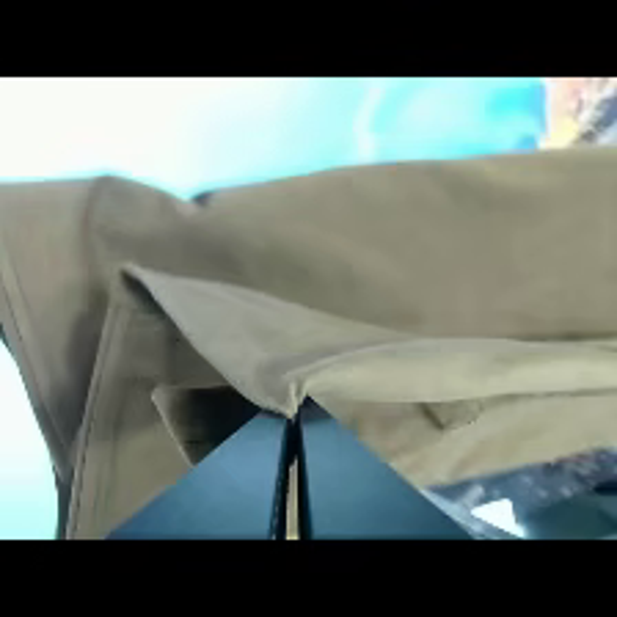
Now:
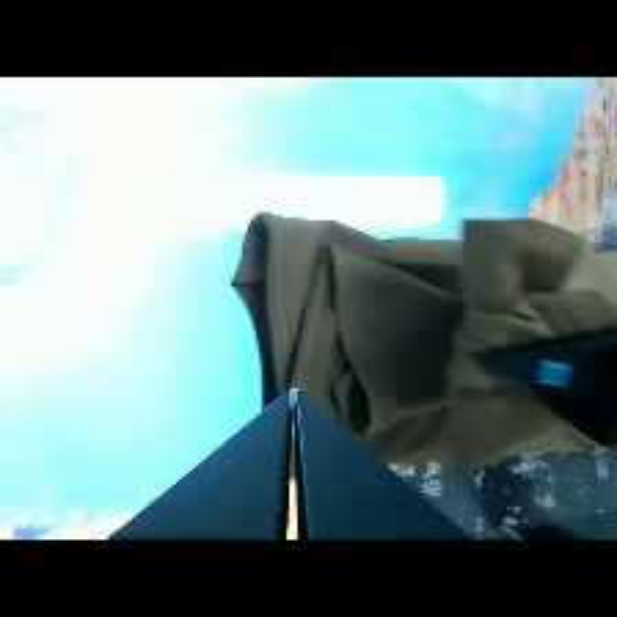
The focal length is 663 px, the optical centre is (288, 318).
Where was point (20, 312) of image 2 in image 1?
out of view
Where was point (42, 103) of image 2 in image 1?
out of view
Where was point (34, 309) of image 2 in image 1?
out of view
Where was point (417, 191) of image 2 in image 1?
[363, 100]
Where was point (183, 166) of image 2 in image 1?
out of view
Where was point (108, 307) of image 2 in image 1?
out of view
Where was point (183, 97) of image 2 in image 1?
out of view
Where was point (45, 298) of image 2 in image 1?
out of view
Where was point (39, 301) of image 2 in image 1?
out of view
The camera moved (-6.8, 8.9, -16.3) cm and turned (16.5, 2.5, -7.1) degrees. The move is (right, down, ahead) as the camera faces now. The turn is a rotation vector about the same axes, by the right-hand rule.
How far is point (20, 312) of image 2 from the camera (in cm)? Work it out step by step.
In image 1: out of view, so can't triangulate
Depth ~ 42.3 cm
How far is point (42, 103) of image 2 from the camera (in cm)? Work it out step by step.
In image 1: out of view, so can't triangulate
Depth ~ 42.3 cm
